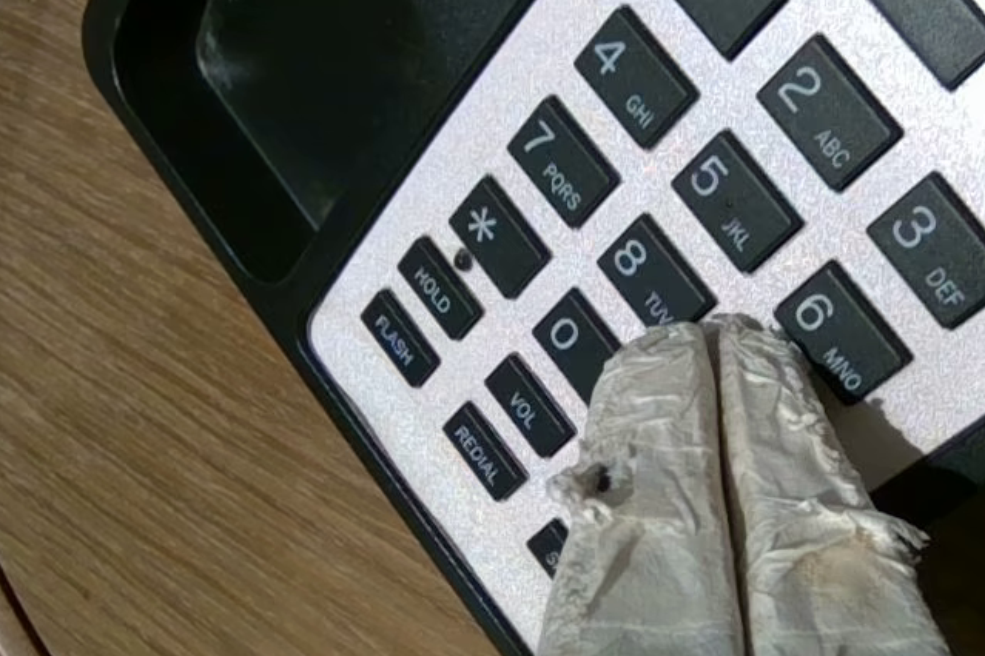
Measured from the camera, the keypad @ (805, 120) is 10.7 cm away.
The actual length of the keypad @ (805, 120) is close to 1.4 cm.
